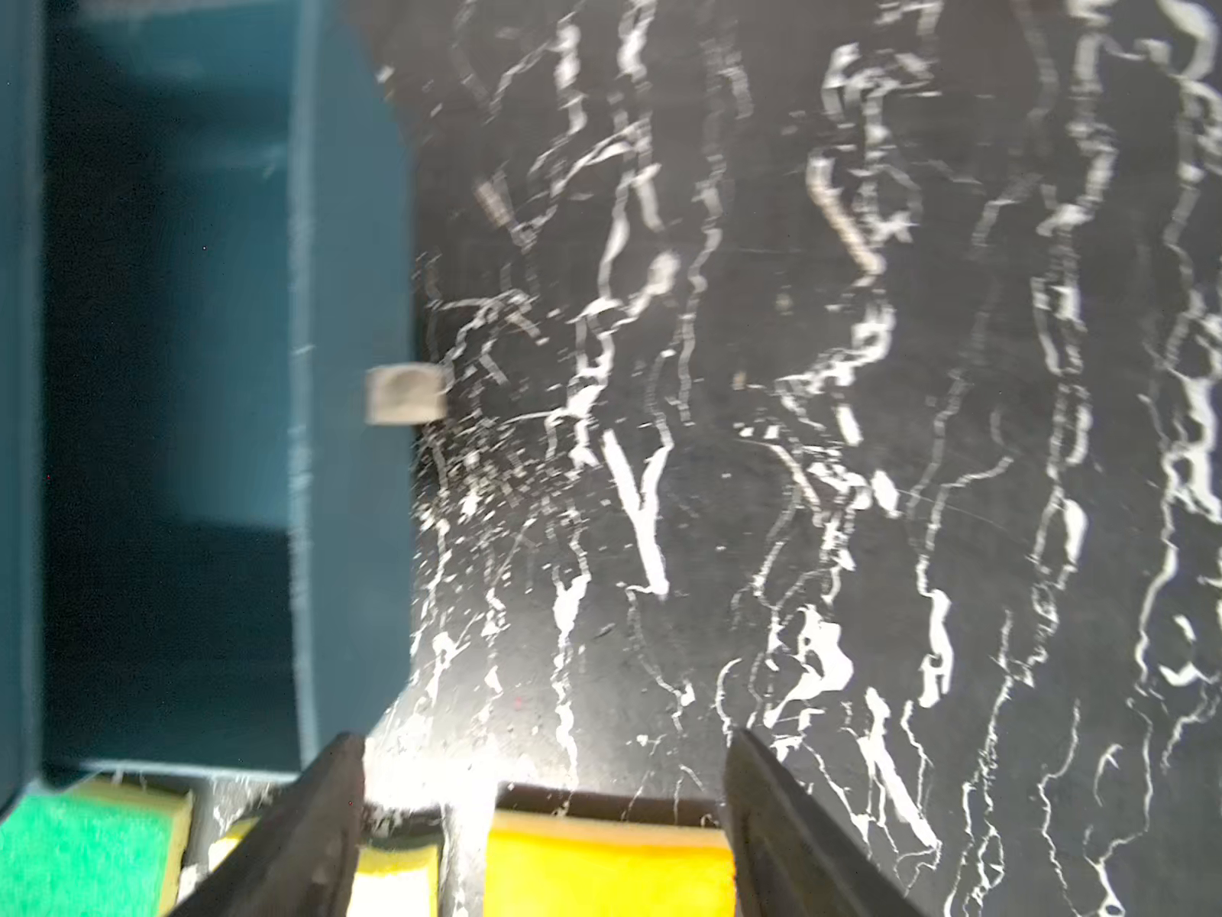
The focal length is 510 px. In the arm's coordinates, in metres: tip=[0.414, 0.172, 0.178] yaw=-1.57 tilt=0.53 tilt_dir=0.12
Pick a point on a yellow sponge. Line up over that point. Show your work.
Yellow sponge: pixel (565, 867)
Going straight down, the gripper lands at: (573, 595)
Gap right in the image ≈ -0.002 m
Gap up in the image ≈ -0.113 m
Image right, in the arm's axes = (cos(yaw), sin(yaw)) = (cos(-1.57), sin(-1.57)) = (0.001, -1.000)
Image up, in the arm's axes = (-sin(yaw), cos(yaw)) = (1.000, 0.001)
Move = gap right × image right + gap up × image up = -0.002 × (0.001, -1.000) + (-0.113) × (1.000, 0.001) = (-0.113, 0.002) m
New position = tip + move = (0.414, 0.172) + (-0.113, 0.002) = (0.301, 0.174) m
Length of the move = √((-0.113)² + 0.002²) = 0.113 m
Already lined up (within 0.02 m)? 0.113 ≥ 0.02, so no
